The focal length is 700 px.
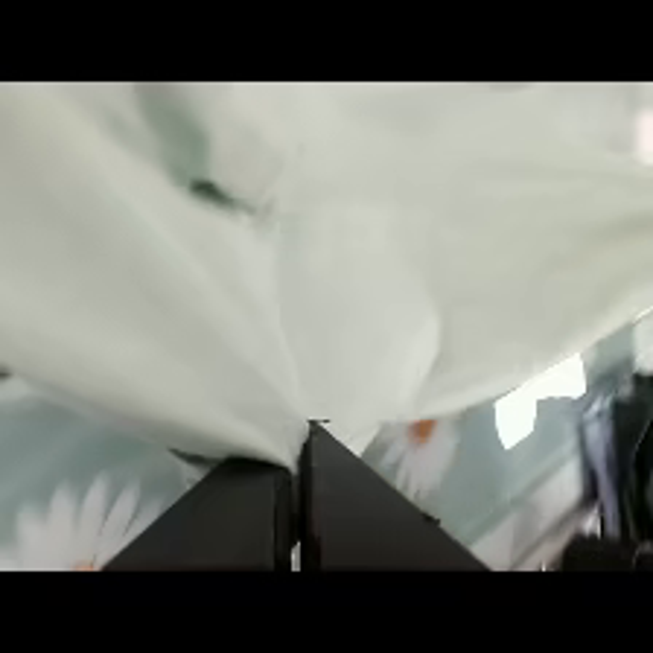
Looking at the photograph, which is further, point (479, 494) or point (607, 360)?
point (607, 360)

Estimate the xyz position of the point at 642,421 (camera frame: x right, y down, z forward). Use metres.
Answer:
(0.397, 0.098, 0.822)

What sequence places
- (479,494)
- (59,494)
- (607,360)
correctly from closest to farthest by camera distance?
(59,494)
(479,494)
(607,360)

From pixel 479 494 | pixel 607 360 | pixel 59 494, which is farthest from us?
pixel 607 360

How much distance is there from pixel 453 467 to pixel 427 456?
0.042 metres

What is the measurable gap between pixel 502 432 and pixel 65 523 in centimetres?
45.4

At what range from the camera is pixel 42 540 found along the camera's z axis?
0.361 meters

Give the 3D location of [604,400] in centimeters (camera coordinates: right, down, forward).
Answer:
(37.4, 7.9, 87.1)

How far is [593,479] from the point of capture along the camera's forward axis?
0.834m

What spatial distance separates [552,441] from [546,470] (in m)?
0.035

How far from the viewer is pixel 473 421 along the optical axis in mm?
651

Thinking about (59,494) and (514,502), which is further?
(514,502)

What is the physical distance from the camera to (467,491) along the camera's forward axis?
2.092 feet

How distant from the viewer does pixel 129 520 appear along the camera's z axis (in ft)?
1.299

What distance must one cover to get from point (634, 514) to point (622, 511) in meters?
0.013

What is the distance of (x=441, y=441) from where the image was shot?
612 mm

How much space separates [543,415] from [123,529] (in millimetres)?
512

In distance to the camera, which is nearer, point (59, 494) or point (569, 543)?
point (59, 494)

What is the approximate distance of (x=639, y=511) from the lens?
0.815 meters

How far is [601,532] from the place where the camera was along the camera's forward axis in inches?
32.19

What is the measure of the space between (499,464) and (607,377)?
29.3 cm

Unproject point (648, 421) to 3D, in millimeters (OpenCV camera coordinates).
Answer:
(405, 98, 823)

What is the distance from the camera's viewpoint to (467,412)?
64.6cm
